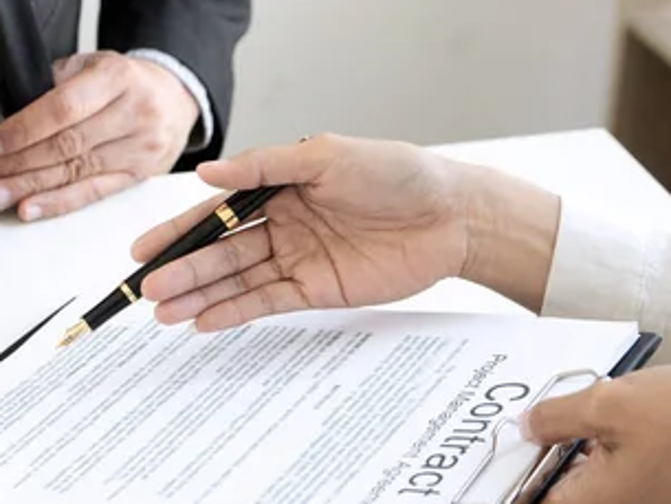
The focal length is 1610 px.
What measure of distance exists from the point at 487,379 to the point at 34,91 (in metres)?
0.52

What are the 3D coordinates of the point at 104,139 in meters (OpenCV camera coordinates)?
(-0.18, -0.09, 1.28)

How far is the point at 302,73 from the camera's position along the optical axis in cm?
248

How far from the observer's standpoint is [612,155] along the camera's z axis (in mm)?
1338

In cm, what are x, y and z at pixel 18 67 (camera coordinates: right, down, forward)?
(-25, -15, 127)

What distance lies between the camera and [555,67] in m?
2.62

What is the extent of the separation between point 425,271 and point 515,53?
1.55m

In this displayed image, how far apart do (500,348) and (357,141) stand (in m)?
0.17

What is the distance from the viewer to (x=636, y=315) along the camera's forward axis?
1.08 meters

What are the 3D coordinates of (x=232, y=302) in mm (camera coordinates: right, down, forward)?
(-66, 32, 1036)

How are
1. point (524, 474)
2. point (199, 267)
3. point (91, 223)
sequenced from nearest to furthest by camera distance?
1. point (524, 474)
2. point (199, 267)
3. point (91, 223)

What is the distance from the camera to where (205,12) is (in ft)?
4.83

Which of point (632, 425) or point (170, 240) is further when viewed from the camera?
point (170, 240)

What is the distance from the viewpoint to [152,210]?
49.5 inches

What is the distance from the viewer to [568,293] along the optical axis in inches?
42.6

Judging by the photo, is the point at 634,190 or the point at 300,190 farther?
the point at 634,190

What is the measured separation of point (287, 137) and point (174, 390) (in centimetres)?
160

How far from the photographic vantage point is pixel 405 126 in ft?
8.54

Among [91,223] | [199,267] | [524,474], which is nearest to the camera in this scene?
[524,474]

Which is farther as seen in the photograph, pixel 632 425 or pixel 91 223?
pixel 91 223

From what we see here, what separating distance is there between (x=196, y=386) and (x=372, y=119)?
1.64 metres

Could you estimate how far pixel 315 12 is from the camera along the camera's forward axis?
2.43 metres

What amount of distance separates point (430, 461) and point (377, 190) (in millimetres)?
243
